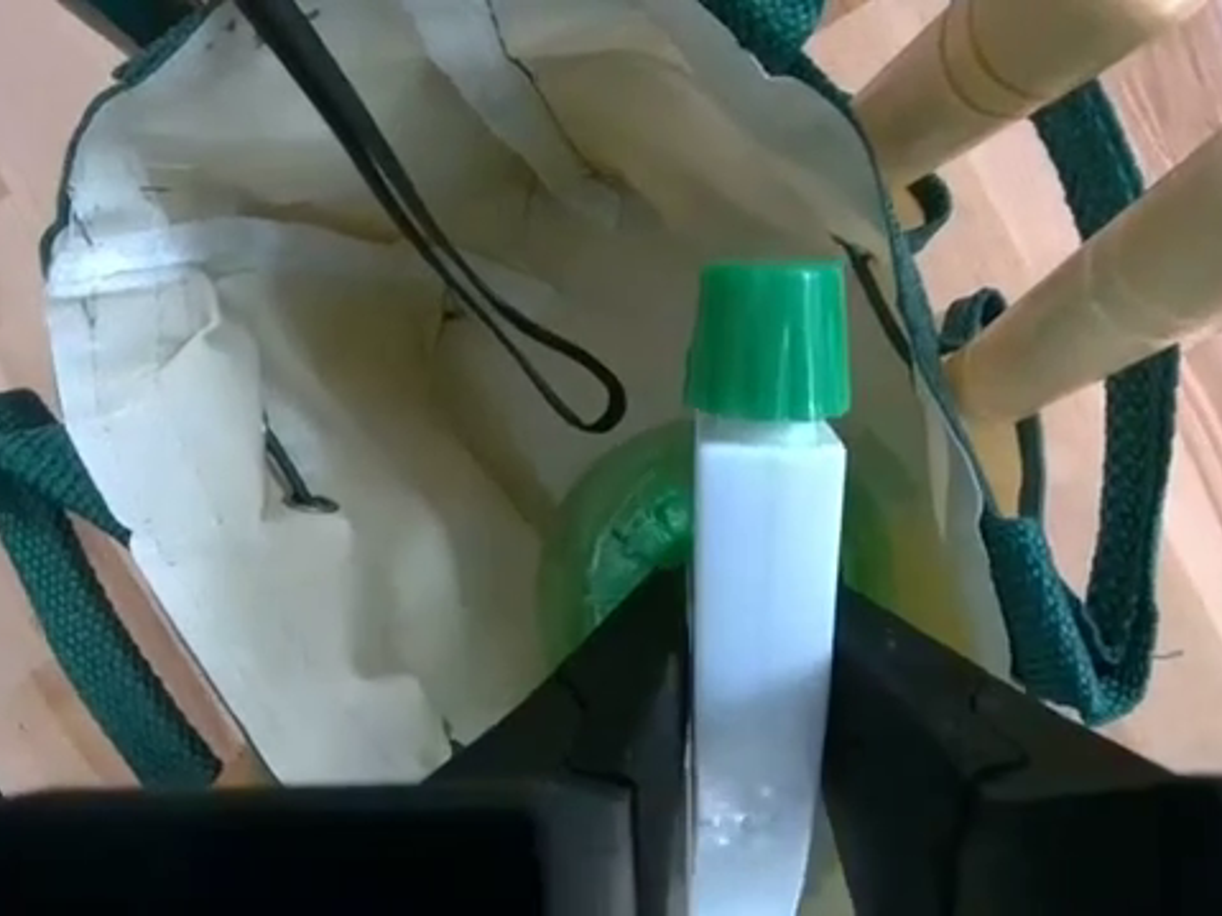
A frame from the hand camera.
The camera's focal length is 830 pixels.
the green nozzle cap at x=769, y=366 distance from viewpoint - 0.077 m
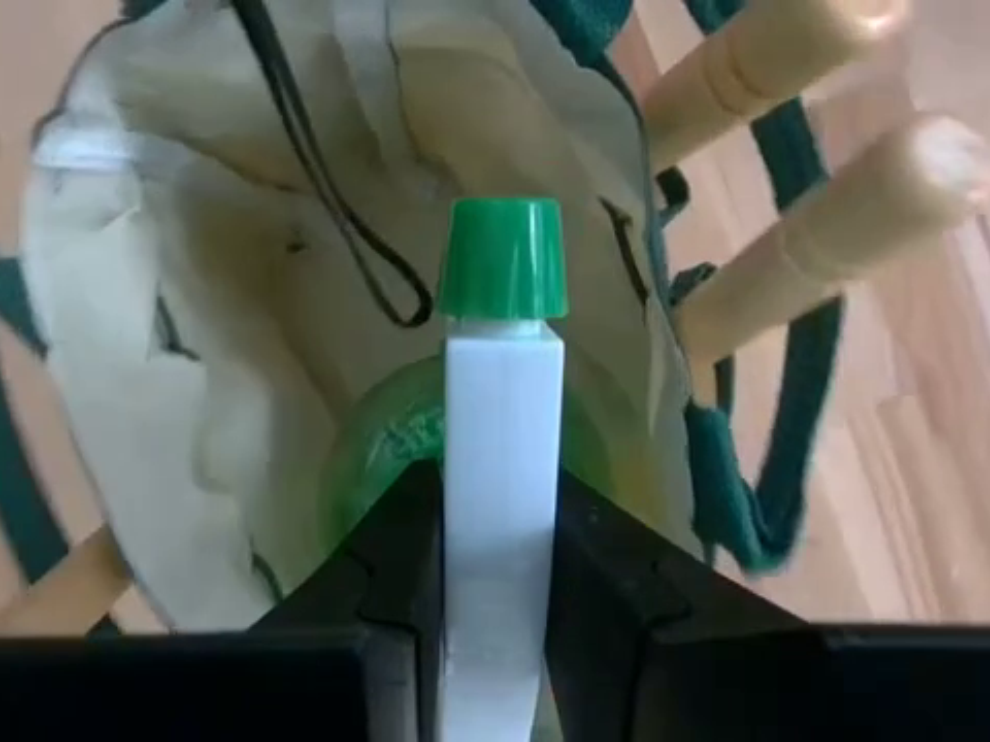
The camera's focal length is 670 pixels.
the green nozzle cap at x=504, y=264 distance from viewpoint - 0.078 m
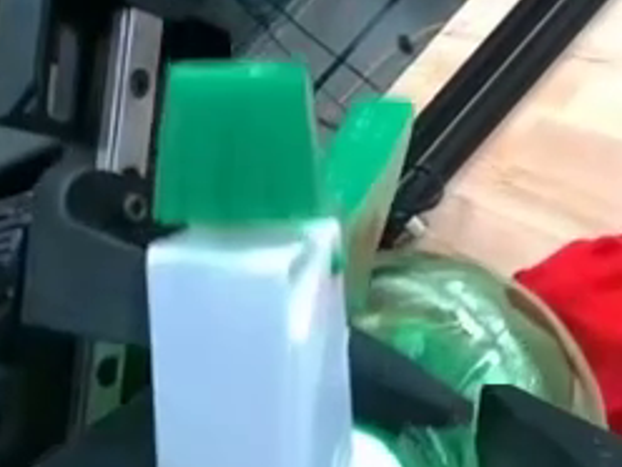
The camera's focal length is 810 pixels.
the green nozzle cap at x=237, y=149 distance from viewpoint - 0.072 m
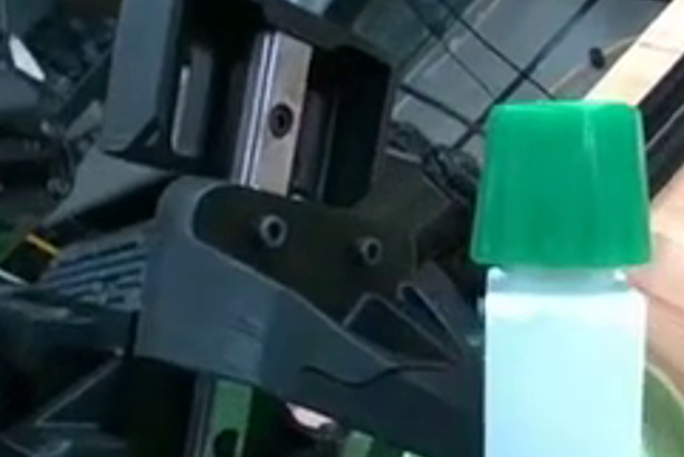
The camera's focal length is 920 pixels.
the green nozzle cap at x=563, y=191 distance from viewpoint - 0.077 m
